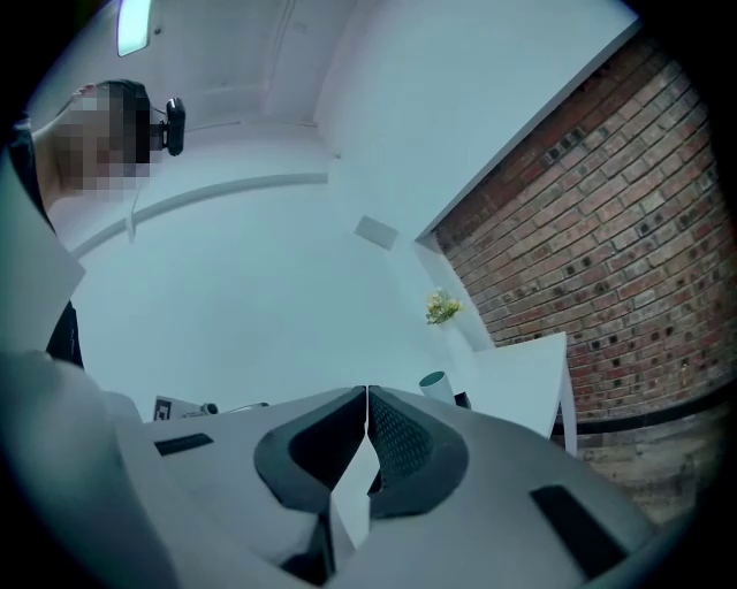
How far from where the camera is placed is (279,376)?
546mm

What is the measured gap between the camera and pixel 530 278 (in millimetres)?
585

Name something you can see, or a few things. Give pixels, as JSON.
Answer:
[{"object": "cup", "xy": [435, 383]}]

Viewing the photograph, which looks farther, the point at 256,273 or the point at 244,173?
the point at 244,173

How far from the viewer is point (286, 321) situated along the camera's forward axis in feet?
2.07

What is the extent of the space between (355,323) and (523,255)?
2.586 ft

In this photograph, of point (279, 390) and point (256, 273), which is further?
point (256, 273)

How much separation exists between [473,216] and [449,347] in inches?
24.22

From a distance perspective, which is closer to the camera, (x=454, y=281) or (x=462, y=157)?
(x=462, y=157)

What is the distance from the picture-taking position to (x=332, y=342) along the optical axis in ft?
2.22

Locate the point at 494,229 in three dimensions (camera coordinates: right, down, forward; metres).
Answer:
(0.564, -0.300, 0.654)

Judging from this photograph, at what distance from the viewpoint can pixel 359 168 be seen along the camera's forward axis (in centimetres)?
99.4

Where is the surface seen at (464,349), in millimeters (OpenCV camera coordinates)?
(352, 196, 579)

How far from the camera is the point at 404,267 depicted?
3.079ft

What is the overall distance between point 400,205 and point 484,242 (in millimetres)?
471

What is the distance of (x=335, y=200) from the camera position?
38.68 inches

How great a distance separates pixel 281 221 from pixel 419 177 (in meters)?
0.71

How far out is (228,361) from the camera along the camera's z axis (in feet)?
1.60
